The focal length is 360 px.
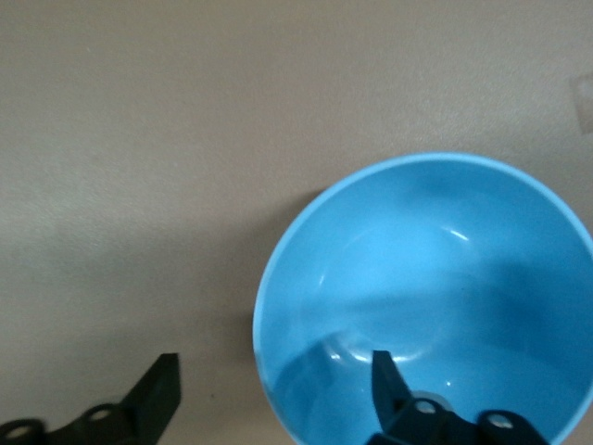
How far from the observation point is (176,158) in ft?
0.593

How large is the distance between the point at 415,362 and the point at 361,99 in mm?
135

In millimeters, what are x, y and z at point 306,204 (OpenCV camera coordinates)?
(3, -11, 183)

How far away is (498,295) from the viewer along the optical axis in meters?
0.174

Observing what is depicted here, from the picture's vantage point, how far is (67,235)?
7.28 inches

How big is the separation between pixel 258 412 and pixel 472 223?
0.148 metres

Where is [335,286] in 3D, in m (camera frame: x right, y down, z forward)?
(0.018, 0.030, 0.179)

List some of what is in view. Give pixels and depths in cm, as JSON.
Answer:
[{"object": "bowl", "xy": [426, 269], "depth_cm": 18.1}]

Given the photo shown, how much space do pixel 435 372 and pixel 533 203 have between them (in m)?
0.095

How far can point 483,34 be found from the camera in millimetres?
175

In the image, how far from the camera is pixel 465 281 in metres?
0.180

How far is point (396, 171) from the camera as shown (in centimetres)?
13.9

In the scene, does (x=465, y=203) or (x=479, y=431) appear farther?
(x=465, y=203)

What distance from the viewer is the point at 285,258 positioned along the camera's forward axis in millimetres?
141

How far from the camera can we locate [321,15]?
0.174 metres

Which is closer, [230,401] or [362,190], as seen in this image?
[362,190]

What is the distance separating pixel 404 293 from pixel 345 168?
0.070 m

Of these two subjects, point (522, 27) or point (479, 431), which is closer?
point (479, 431)
